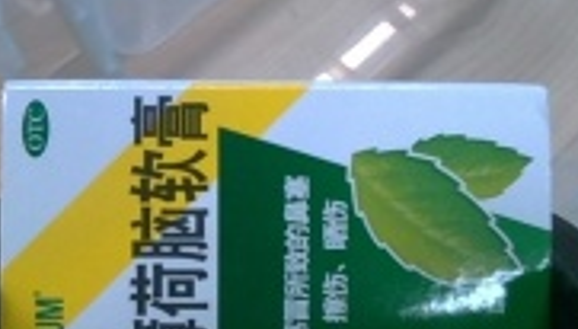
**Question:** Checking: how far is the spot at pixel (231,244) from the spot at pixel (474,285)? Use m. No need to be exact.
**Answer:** 0.03

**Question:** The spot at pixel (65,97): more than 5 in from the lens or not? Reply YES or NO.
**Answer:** NO

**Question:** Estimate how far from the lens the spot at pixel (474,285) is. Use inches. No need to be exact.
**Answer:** 3

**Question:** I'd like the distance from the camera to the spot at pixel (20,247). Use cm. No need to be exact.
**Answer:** 7

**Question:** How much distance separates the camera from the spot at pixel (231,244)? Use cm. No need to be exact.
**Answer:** 8

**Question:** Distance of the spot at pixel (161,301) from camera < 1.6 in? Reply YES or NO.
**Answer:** NO

